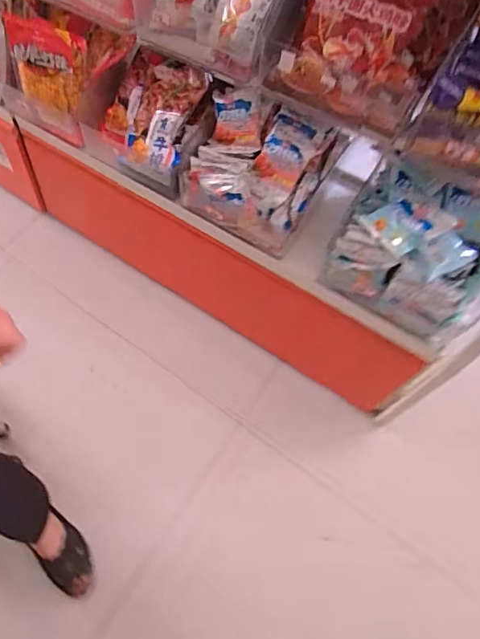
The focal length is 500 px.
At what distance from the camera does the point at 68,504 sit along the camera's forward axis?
42.03 inches

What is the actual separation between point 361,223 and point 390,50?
0.262 m

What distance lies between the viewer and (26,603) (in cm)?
97.4

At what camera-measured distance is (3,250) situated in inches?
48.27

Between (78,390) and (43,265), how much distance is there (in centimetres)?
34.9

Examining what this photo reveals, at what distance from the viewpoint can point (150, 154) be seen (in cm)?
89.8

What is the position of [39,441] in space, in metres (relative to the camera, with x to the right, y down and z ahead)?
(-0.454, 0.261, 1.091)

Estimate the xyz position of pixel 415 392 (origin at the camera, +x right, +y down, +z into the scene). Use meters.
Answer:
(0.312, 0.123, 1.057)

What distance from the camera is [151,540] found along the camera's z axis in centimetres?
107.6

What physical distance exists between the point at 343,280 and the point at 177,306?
507 millimetres

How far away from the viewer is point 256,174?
0.855 m

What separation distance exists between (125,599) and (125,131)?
919 millimetres

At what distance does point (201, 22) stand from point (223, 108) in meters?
0.145

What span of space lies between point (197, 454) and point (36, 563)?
383 mm

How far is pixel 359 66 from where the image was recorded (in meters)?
0.698

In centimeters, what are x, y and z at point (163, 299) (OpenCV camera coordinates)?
(-20.9, -6.1, 126.3)

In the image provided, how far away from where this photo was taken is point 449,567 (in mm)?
1131

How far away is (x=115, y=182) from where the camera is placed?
3.254ft
